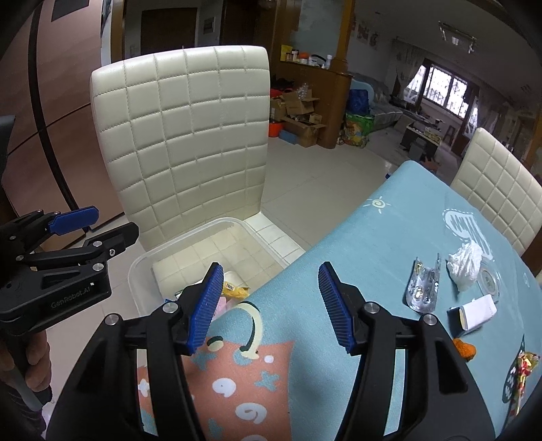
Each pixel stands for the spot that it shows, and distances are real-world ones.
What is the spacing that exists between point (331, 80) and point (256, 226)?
5.997ft

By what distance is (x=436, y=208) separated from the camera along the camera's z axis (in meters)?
0.309

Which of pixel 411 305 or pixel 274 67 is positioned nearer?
pixel 411 305

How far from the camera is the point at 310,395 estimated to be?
0.116 meters

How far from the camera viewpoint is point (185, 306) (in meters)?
0.079

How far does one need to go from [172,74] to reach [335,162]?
1.876 m

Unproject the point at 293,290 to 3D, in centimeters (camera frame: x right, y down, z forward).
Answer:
(2.1, 6.7, 18.5)

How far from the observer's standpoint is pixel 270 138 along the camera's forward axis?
7.142ft

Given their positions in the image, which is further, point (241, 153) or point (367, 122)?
point (367, 122)

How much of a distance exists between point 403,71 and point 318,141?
4244 millimetres

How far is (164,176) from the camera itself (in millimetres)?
394

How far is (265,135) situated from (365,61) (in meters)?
4.317

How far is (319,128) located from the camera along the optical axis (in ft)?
6.763

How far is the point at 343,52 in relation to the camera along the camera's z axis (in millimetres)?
1487

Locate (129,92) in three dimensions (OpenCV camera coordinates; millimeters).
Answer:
(-246, -218, 252)

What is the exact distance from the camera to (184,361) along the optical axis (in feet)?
0.412

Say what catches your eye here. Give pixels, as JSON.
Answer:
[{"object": "crumpled tissue", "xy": [465, 263]}, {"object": "orange scrap", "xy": [465, 349]}, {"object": "small white box", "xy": [474, 312]}, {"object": "clear wrapper", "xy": [423, 288]}]

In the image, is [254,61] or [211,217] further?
[211,217]
